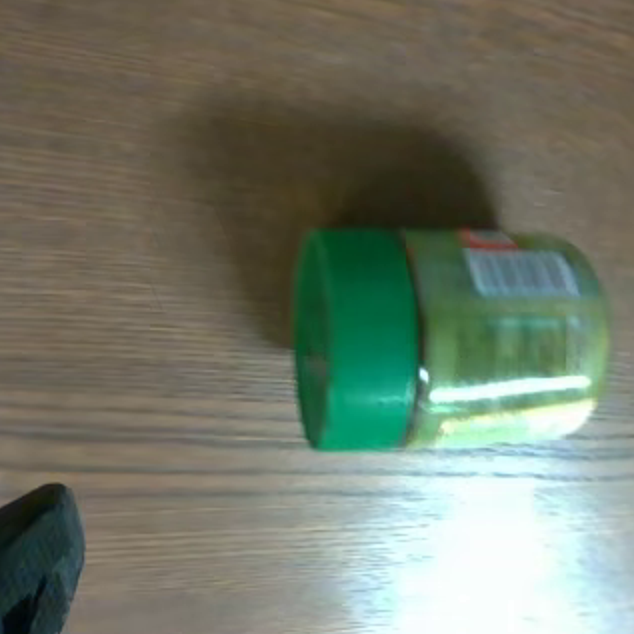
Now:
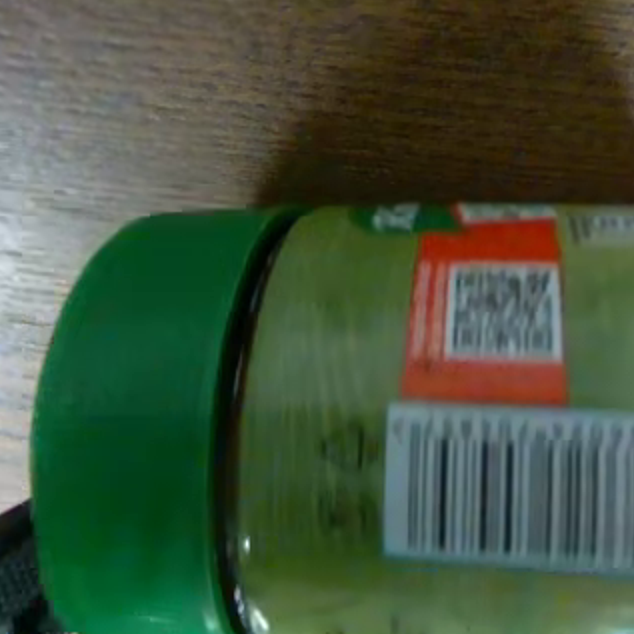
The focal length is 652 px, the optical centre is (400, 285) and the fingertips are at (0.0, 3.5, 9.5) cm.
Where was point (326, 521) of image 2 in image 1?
[463, 352]
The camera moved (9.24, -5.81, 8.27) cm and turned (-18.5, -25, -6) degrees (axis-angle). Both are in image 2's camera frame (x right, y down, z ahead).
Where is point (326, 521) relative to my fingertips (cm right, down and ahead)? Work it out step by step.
Match in image 1: (463, 352)
Lens distortion: small
Without the rotation = (463, 352) rotated by (18.5, 25, 6) degrees = (794, 154)
Parallax in x = 794 - 326 = 468 px
Pixels from centre = 794 - 400 = 394 px
Depth = (focal length * move right - pixels from centre * move ahead) / parallax = (652 * 9.24 - 394 * 8.27) / 468 = (6024.48 - 3258.38) / 468 = 2766.1 / 468 = 5.9 cm
Right of the camera = (x - centre x) * depth / focal length = (326 - 400) * 5.9 / 652 = -0.7 cm
Down from the camera = (y - centre y) * depth / focal length = (521 - 285) * 5.9 / 652 = 2.1 cm
Offset = (right, down, depth) - fingertips = (-0.7, 2.1, 5.9) - (0.0, 3.5, 9.5) = (-0.7, -1.4, -3.6) cm
Between the fingers? no
